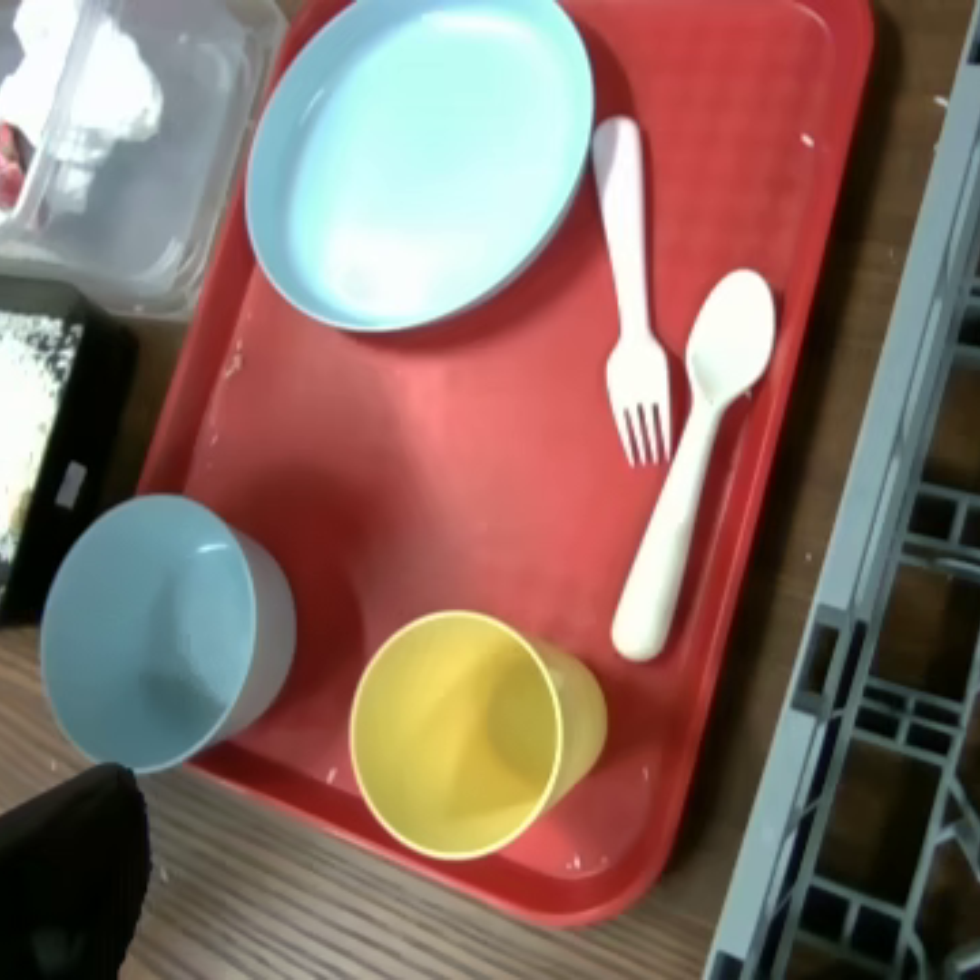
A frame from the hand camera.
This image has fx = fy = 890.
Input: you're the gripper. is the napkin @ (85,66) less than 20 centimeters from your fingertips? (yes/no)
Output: No
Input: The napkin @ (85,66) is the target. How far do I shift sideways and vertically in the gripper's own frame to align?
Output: Left 22.0 centimeters; up 8.0 centimeters
